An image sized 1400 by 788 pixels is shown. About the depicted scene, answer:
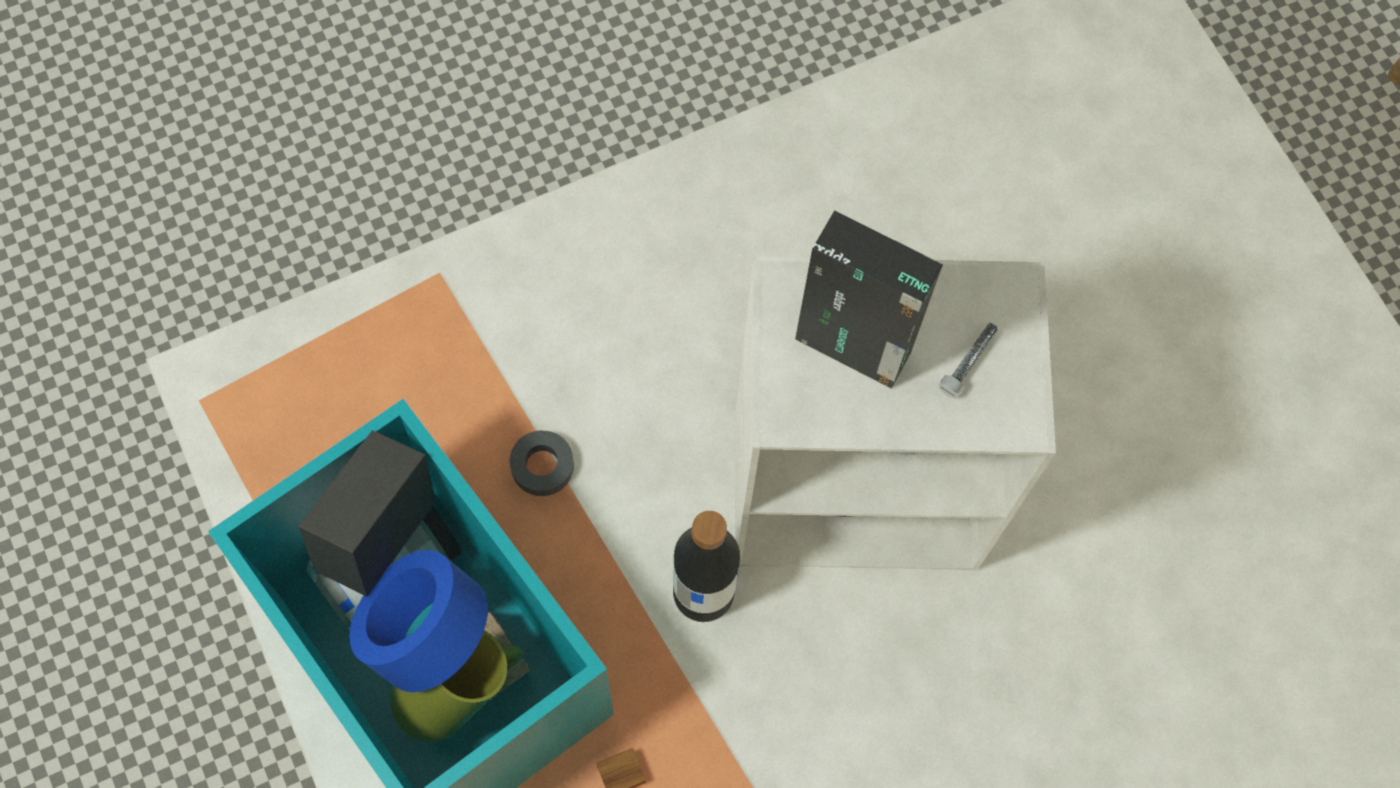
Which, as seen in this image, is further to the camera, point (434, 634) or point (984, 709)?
point (984, 709)

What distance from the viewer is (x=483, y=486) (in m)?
1.741

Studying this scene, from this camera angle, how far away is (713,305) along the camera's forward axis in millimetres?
1816

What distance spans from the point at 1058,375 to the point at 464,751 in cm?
70.2

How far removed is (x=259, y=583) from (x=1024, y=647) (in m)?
0.724

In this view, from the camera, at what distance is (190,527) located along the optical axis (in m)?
2.361

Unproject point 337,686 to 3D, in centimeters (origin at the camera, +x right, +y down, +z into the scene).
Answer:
(-31.8, 25.7, 154.3)

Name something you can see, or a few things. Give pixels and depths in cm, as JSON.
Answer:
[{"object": "bolt", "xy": [967, 363], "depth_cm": 139.0}]

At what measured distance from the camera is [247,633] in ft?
7.589

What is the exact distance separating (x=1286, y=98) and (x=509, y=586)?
1.565m

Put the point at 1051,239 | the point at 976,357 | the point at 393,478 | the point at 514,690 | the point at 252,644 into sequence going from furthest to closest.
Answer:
the point at 252,644 → the point at 1051,239 → the point at 514,690 → the point at 393,478 → the point at 976,357

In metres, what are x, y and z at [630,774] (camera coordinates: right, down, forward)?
(-0.064, 0.353, 1.628)

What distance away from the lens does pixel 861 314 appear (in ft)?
4.263

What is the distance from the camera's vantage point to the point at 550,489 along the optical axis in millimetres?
1723

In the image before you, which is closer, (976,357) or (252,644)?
(976,357)

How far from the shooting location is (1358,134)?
8.539 ft

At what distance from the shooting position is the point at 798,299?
1.420 meters

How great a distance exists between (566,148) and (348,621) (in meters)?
1.108
